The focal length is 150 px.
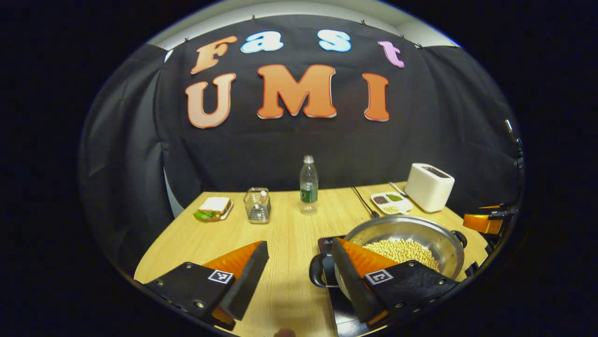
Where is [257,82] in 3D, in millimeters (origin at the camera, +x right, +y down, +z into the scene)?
(-192, -470, 565)

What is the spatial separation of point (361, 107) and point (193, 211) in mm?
942

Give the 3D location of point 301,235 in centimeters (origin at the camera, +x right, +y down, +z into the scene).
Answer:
(0.9, 21.7, 40.9)

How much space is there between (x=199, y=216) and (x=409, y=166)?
103.7 cm

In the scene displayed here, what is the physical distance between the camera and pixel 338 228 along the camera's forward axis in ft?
1.40

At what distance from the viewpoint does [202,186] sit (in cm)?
80.0

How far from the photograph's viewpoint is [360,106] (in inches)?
24.83

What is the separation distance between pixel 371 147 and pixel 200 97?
0.95 metres

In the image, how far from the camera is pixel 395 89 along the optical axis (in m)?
0.55

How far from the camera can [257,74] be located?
1.790 ft

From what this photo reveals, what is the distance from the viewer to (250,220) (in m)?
0.46

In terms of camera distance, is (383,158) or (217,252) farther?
(383,158)

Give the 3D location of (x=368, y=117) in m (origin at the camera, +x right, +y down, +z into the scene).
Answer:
(0.354, -0.303, 0.647)

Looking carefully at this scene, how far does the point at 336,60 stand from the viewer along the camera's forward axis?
1.717ft

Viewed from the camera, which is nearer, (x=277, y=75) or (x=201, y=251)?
(x=201, y=251)

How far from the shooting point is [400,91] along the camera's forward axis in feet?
1.79

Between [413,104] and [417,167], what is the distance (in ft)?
1.40

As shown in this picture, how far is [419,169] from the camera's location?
1.469 ft

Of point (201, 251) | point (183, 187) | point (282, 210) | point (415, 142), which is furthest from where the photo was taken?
point (183, 187)

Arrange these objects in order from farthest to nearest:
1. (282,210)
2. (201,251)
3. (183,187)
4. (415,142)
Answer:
(183,187) → (415,142) → (282,210) → (201,251)

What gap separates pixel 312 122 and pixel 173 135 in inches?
31.88

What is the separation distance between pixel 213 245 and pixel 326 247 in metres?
0.33

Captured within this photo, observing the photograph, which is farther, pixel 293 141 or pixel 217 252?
pixel 293 141
